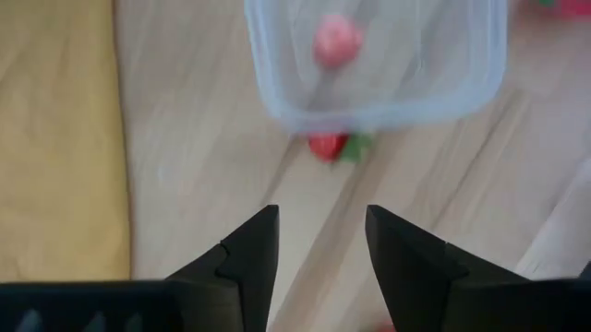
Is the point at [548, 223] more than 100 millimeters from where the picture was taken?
Yes.
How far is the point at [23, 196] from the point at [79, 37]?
119 millimeters.
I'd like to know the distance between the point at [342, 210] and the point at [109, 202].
162 millimeters.
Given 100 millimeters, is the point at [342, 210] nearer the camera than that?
No.
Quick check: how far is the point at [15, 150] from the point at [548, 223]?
376 millimeters.
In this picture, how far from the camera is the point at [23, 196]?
209 millimeters.
